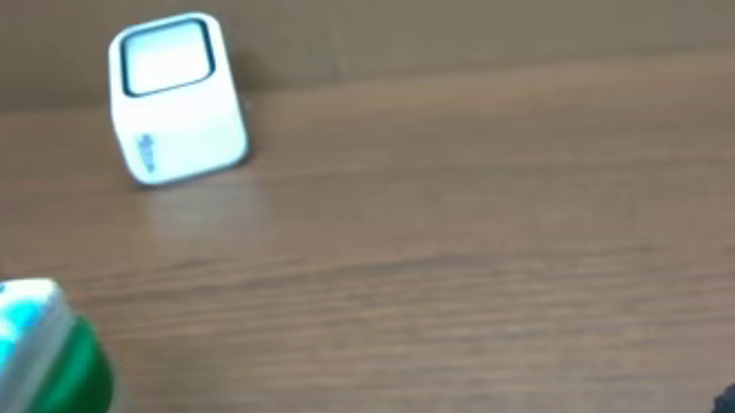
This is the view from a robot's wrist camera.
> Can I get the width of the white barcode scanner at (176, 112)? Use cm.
Approx. 9cm
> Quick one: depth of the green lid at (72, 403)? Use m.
Approx. 0.25m
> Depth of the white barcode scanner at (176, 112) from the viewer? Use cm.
Approx. 52cm
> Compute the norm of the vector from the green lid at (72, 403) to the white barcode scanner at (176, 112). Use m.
Approx. 0.30m
